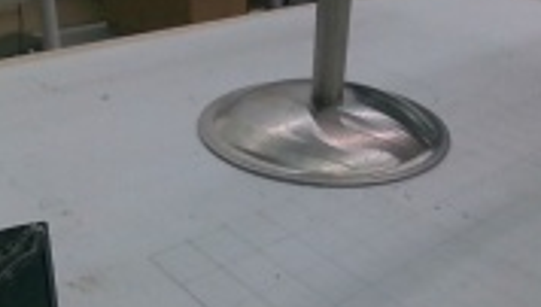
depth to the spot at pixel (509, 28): 62.5 cm
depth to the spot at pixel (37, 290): 8.9 cm
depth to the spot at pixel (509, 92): 47.1 cm
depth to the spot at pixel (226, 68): 49.3 cm
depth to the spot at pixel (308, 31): 58.5 cm
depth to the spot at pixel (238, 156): 35.8 cm
